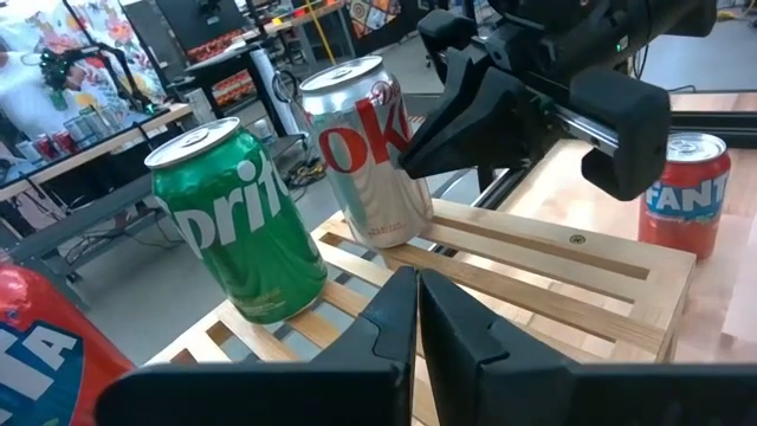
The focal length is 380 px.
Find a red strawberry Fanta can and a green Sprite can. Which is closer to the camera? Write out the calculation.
Red strawberry Fanta can: pixel (62, 361), depth: about 15.0 cm
Green Sprite can: pixel (219, 188), depth: about 19.4 cm
Comparison: 15.0 < 19.4
Answer: red strawberry Fanta can
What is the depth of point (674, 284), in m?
0.189
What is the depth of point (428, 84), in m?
3.862
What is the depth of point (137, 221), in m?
2.515
